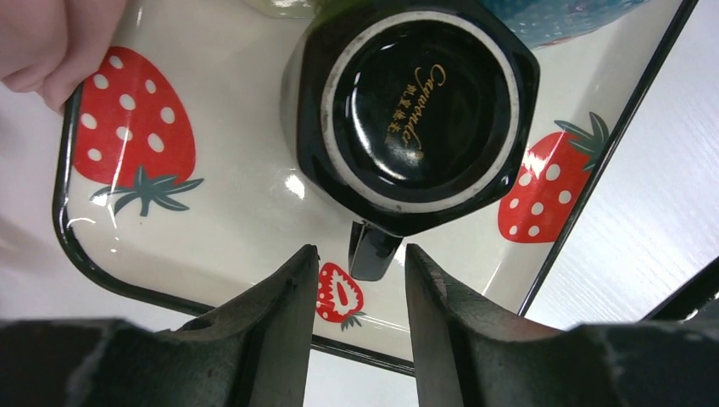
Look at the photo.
Compute the lateral displacement of the black mug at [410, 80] from the center of the fingertips. In inches, please. Answer in JSON. Positive means right. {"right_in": 0.5}
Is the separation between the strawberry-printed white tray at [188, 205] and the tool tip below 8.7 in? Answer in JSON. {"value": true}
The black mug is how far from the camera? In inches, please. Answer in JSON. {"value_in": 3.4}
